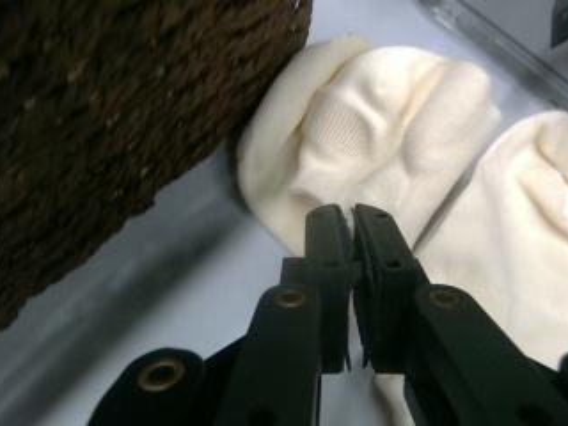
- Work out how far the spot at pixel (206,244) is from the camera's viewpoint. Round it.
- Approximately 14 centimetres.
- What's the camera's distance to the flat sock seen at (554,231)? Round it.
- Approximately 13 centimetres.
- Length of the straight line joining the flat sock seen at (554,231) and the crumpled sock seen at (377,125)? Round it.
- Approximately 8 centimetres.
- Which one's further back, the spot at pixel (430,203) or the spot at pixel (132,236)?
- The spot at pixel (132,236).
